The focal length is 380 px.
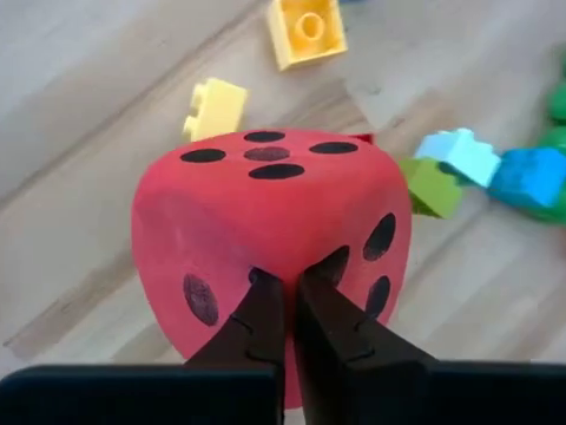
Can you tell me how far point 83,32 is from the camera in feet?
0.595

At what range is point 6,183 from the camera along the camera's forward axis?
179 mm

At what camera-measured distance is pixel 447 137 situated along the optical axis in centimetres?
22.7

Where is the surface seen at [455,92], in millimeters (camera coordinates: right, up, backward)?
(107, 75, -248)

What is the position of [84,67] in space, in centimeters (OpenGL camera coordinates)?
(-10.0, 7.3, -18.3)

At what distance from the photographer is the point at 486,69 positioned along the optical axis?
25.3cm

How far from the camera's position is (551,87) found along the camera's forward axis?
0.883 ft

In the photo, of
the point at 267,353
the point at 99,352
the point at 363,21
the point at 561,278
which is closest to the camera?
the point at 267,353

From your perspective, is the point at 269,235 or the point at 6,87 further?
the point at 6,87

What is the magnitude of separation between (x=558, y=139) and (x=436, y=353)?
0.525 ft

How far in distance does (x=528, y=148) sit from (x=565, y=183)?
0.103ft

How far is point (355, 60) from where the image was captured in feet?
0.741

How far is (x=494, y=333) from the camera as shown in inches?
11.11

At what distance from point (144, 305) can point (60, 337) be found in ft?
0.154

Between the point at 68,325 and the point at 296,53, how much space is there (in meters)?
0.187

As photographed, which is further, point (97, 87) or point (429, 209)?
point (429, 209)

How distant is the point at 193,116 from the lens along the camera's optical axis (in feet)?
0.656
